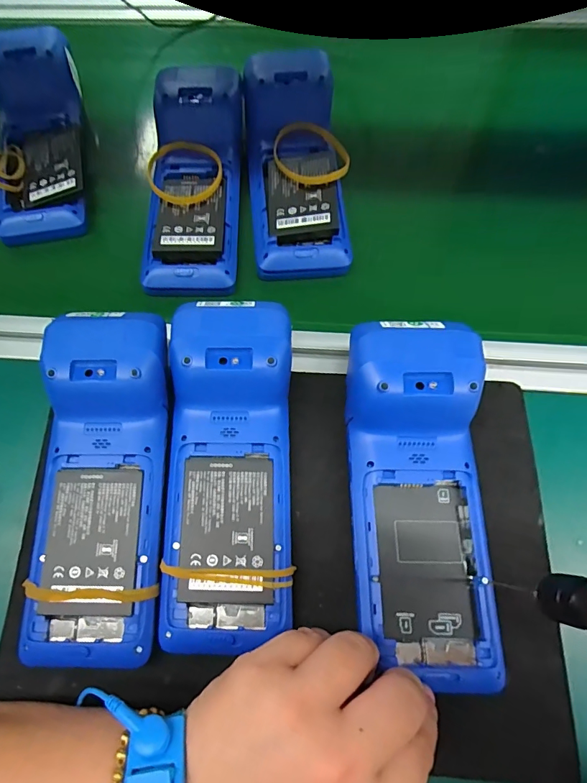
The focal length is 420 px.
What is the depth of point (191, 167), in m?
0.341
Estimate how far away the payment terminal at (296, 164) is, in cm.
37.1
